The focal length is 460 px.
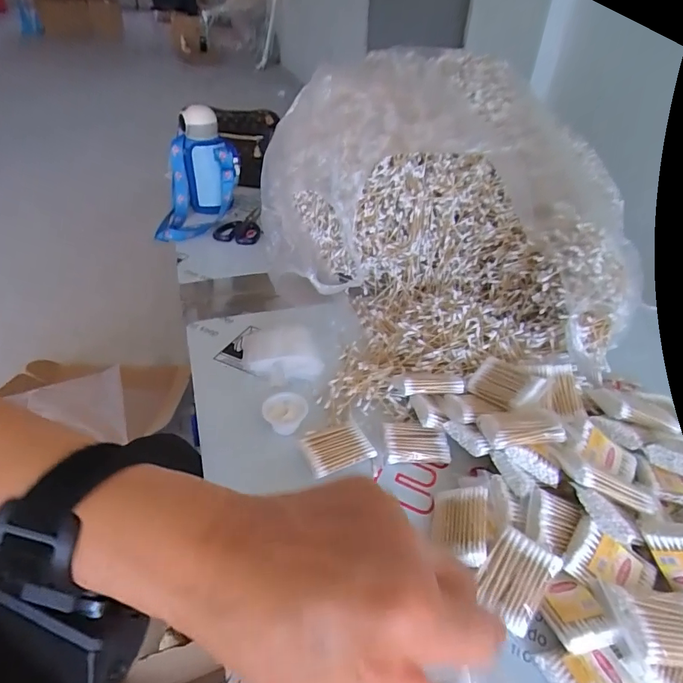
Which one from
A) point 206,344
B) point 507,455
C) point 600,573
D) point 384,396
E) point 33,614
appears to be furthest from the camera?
point 206,344

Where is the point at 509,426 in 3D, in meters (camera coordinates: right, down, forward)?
(0.176, 0.089, 0.476)

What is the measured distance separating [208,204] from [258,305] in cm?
38.1

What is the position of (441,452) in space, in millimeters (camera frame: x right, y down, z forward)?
(115, 127, 525)

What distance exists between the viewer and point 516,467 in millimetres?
471

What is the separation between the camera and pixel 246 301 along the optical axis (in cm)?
77.0

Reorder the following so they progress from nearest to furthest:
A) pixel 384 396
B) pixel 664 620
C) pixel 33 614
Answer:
pixel 33 614 → pixel 664 620 → pixel 384 396

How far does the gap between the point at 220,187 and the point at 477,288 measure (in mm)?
588

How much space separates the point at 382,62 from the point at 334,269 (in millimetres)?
328

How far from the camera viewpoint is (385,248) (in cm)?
72.6

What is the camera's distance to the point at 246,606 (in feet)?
0.515

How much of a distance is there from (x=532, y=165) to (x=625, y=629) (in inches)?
24.99

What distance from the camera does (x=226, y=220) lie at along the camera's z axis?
0.992 meters

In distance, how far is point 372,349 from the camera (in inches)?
26.04

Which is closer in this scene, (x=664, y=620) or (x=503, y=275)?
(x=664, y=620)

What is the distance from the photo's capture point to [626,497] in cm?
42.0

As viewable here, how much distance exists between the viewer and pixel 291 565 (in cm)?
16.3

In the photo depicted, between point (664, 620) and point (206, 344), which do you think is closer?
point (664, 620)

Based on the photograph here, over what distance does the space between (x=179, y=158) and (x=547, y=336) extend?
2.638 feet

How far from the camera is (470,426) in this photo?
0.513m

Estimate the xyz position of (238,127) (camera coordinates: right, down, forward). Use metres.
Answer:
(-0.238, -0.496, 1.058)

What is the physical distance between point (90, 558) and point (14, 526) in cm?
3.2

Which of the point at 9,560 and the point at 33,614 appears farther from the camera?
the point at 33,614
